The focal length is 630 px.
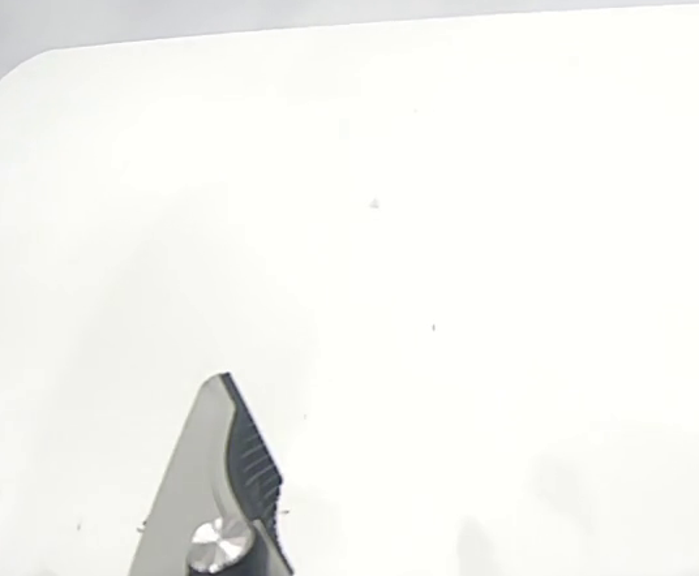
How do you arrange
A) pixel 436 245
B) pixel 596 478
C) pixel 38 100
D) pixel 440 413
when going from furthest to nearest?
1. pixel 38 100
2. pixel 436 245
3. pixel 440 413
4. pixel 596 478

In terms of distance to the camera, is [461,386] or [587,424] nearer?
[587,424]

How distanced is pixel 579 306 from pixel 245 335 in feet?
0.624

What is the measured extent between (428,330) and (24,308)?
12.13 inches

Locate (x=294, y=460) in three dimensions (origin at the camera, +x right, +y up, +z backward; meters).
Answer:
(-0.024, -0.084, -0.314)

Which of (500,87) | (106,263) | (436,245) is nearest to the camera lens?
(436,245)

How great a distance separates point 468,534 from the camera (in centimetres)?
25.1

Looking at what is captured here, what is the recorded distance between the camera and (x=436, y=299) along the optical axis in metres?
0.333

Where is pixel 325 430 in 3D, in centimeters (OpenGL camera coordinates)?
(-0.9, -7.0, -31.6)

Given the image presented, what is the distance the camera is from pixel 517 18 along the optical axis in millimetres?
447

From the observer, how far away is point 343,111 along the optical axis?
1.535 feet

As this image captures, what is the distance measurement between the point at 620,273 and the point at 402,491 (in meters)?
0.148

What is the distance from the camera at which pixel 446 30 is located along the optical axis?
0.475 meters

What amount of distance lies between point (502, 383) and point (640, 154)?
156 mm

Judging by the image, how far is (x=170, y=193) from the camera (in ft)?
1.637

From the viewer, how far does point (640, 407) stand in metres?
0.246

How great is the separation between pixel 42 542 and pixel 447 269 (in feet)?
0.837

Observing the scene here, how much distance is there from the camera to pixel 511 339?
0.296 metres

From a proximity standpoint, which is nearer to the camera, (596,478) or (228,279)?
(596,478)

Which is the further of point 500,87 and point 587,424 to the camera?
point 500,87

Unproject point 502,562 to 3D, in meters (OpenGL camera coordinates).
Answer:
(0.061, -0.111, -0.238)

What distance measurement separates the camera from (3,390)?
1.468 ft
